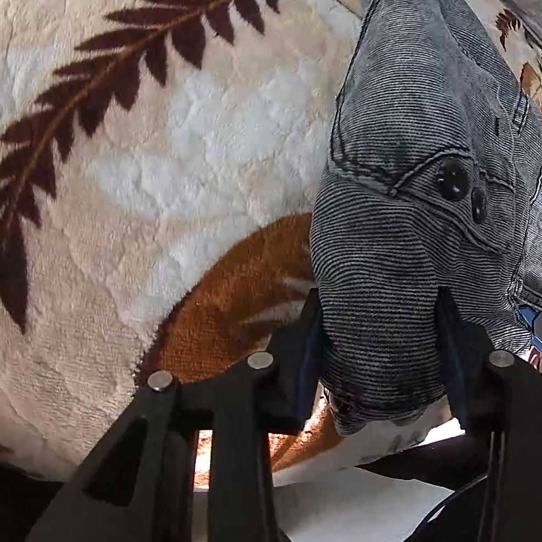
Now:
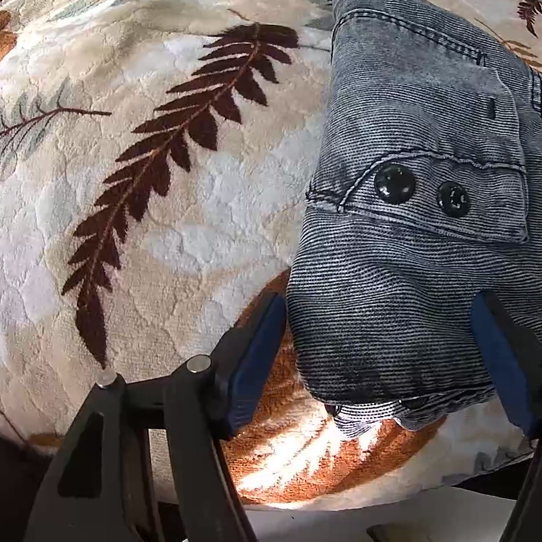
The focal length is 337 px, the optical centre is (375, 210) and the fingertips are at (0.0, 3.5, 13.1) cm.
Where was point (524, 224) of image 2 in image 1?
[513, 240]
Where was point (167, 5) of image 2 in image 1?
out of view
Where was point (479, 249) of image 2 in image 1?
[479, 256]
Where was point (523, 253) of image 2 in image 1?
[500, 265]
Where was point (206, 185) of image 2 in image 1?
[180, 109]
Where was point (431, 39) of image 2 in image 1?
[454, 30]
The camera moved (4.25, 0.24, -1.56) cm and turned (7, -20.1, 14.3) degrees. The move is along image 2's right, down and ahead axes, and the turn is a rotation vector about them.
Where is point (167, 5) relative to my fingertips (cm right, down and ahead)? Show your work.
Match in image 1: out of view, so can't triangulate
Estimated depth ≈ 17.7 cm
Right of the camera ≈ -15.2 cm
Down from the camera ≈ -15.0 cm
From the fingertips = (right, down, depth) - fingertips = (-15.2, -15.0, 17.7) - (0.0, 3.5, 13.1) = (-15.2, -18.5, 4.6) cm
If I closed now, would that point be between the fingertips? no
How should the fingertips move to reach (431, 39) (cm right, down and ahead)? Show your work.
Match in image 1: (454, 30)
Lens distortion: large, but it has little effect on this depth
Corrected for the turn = (454, 30) rotated by (-7, 20.1, -14.3) degrees = (536, 31)
Shift in x = 536 - 431 = 105 px
Pixels from centre = 536 - 375 = 161 px
Depth = (focal length · move right - pixels from centre · move ahead) / shift = (337 · 4.25 - 161 · (-1.56)) / 105 = (1432.25 - (-251.16)) / 105 = 1683.41 / 105 = 16.0 cm
Right of the camera ≈ 3.0 cm
Down from the camera ≈ -9.1 cm
From the fingertips = (right, down, depth) - fingertips = (3.0, -9.1, 16.0) - (0.0, 3.5, 13.1) = (3.0, -12.6, 2.9) cm
If I closed now, would that point be between the fingertips? no
